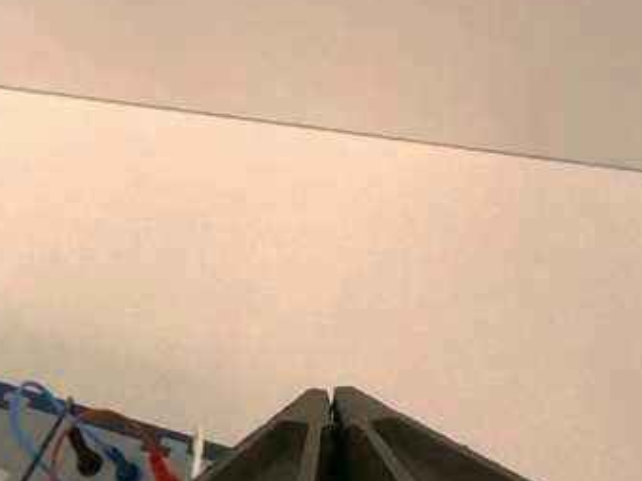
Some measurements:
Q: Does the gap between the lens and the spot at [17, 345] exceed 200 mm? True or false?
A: true
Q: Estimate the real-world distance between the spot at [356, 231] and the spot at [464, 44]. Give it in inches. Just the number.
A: 6.4
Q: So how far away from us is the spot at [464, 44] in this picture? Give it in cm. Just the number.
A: 61.5
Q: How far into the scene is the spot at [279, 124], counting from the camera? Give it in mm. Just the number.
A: 723
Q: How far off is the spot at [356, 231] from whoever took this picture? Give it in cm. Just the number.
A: 62.9
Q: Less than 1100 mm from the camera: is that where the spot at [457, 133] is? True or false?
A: true
